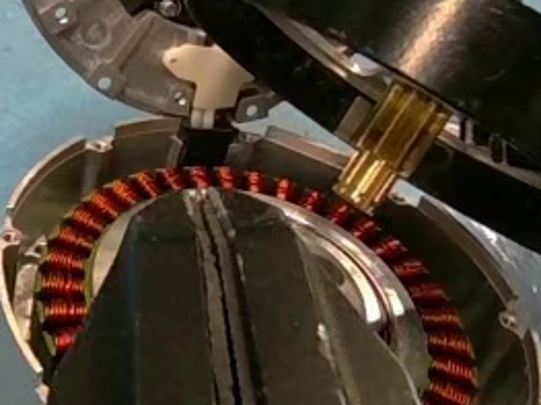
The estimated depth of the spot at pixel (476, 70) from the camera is 4.2 inches.
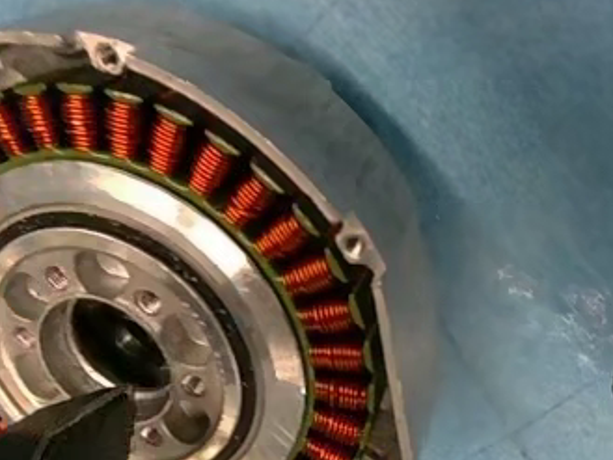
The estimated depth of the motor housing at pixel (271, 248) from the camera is 3.9 inches.
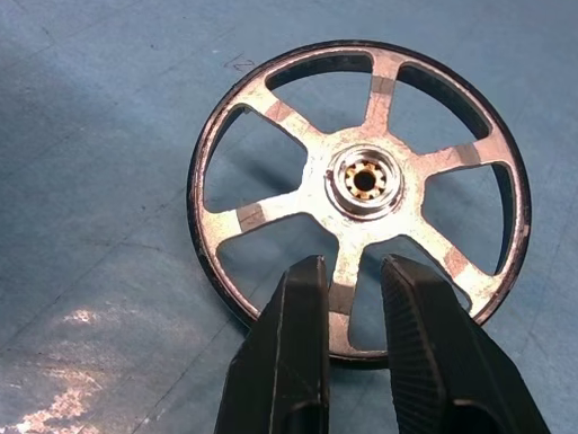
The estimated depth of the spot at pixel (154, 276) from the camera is 4.7 inches.
